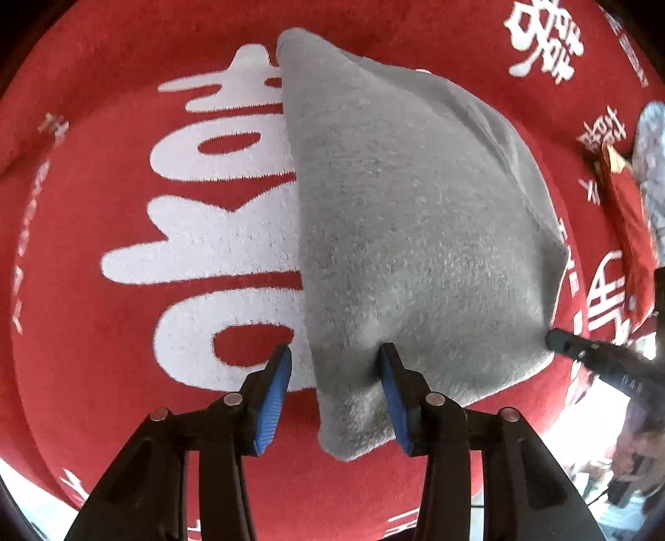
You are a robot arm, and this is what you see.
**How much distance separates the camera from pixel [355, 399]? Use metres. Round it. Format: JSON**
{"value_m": 0.11}

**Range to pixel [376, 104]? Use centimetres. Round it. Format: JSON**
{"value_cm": 13}

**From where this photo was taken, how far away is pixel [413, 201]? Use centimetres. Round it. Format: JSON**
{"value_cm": 13}

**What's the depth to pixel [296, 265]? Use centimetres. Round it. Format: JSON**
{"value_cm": 15}

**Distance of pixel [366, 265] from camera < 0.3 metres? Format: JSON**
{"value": true}

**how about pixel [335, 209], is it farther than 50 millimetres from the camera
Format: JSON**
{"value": true}

